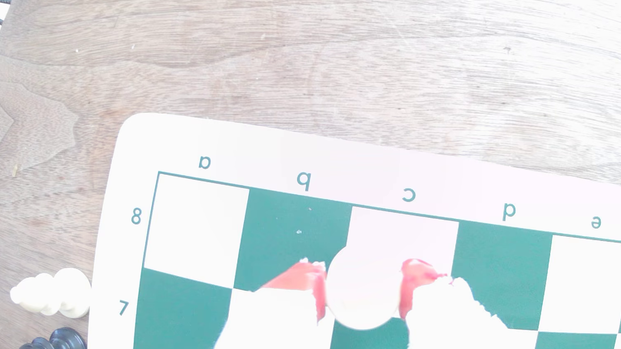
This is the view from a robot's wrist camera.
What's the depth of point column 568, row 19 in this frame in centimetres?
18.4 centimetres

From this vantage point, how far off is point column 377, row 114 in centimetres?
18.5 centimetres

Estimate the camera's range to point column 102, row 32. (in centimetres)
20.5 centimetres

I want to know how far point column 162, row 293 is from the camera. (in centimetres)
18.1 centimetres

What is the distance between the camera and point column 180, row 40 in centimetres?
19.9 centimetres

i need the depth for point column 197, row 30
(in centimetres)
19.9 centimetres

